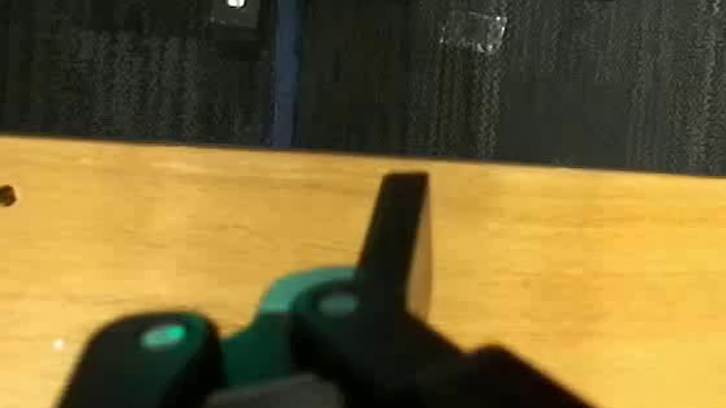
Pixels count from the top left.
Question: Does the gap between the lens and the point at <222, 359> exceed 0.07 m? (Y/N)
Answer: Y

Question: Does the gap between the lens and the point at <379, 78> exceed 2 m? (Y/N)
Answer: N

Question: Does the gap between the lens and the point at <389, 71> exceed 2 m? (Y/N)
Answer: N

